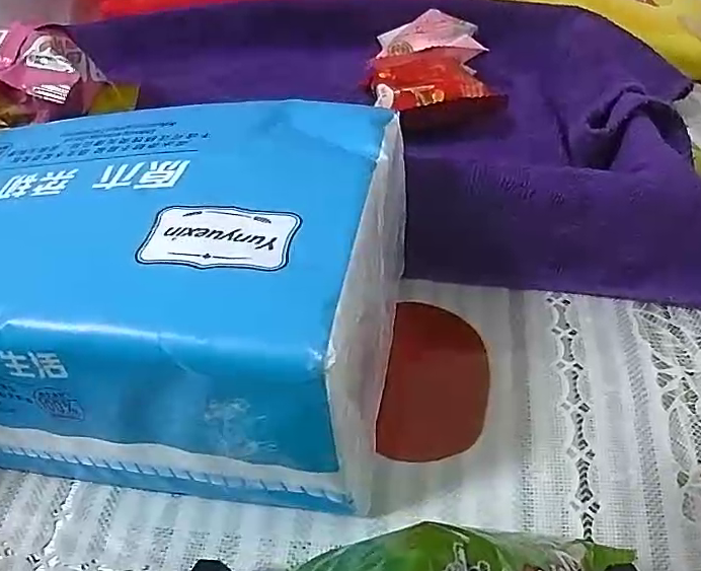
Q: distance between pixel (551, 274) and pixel (484, 323)? Give it in mm. 27 millimeters
What's the depth to pixel (171, 486)? Give it in mm. 131 millimeters
Work out how far pixel (484, 323) is from the camera's viewpoint. Give it in mm. 171 millimeters
Work out how far pixel (314, 154) is from the camera's viewpoint. Give it in mm. 128 millimeters
I want the one farther from the camera, pixel (510, 446) or pixel (551, 274). pixel (551, 274)
So how far is pixel (548, 436) from pixel (453, 418)? Give it in mm. 23 millimeters
If you stretched a string from pixel (510, 446) straight to pixel (314, 154), how long would it be? Give it in mm. 79 millimeters
For this image, is pixel (453, 418) less than 90 millimeters away from the camera? (yes/no) no
